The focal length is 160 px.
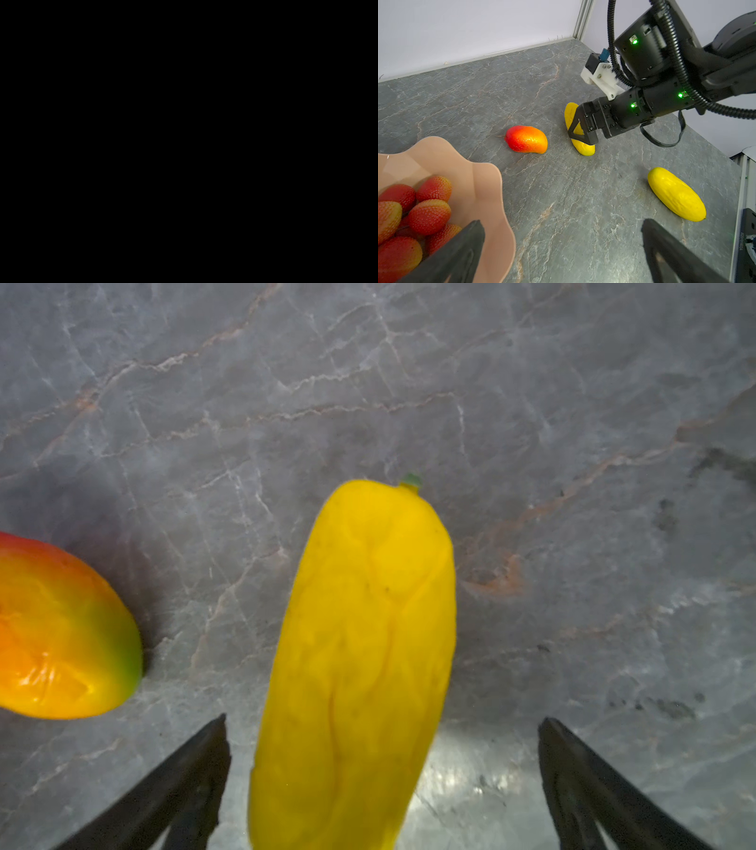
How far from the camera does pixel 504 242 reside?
0.184m

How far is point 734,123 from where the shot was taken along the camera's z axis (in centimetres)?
49.2

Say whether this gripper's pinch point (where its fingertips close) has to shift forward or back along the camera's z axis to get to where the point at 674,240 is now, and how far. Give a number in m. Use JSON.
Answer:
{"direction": "back", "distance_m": 0.017}

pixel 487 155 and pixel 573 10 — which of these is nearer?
pixel 487 155

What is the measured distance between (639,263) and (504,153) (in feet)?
0.969

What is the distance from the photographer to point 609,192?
0.328 metres

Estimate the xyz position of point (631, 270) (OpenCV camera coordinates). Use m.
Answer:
(0.104, 0.194, 0.264)

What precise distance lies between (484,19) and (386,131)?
1.117 ft

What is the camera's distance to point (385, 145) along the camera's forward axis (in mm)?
253

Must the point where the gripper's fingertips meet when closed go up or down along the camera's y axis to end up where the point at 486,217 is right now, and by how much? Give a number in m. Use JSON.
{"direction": "down", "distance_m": 0.047}

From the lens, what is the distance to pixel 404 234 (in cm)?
16.6

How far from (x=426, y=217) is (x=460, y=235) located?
0.141m

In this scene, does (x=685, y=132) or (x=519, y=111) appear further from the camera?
(x=685, y=132)

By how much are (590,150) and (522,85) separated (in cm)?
24.6

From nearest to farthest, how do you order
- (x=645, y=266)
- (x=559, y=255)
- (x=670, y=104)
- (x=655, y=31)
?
(x=655, y=31) < (x=670, y=104) < (x=559, y=255) < (x=645, y=266)

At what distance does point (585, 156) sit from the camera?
357 millimetres

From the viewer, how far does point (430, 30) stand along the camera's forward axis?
1.130ft

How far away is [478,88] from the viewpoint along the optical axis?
37.6 cm

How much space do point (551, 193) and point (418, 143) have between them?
21.3cm

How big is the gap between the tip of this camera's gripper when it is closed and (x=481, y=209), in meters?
0.175

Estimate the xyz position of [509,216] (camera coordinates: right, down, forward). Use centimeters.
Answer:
(-9.3, 11.3, 25.2)

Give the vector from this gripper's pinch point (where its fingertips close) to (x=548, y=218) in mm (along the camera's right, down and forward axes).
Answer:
(-26, 72, 173)

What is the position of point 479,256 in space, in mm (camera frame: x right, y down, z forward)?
(-51, 62, 89)

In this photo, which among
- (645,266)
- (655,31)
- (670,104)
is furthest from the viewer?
(645,266)

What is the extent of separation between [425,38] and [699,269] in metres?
0.542

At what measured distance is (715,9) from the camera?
429 mm

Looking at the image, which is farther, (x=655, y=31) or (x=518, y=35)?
(x=518, y=35)
